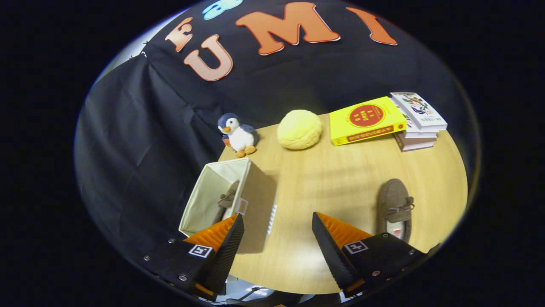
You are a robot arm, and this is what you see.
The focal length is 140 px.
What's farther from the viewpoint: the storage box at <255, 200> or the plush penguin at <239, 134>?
The plush penguin, by depth.

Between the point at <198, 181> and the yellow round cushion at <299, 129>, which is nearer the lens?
The point at <198, 181> is closer.

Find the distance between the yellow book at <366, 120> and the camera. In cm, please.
The depth is 38.6 centimeters.

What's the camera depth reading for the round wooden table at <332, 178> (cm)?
39.5 centimeters from the camera.

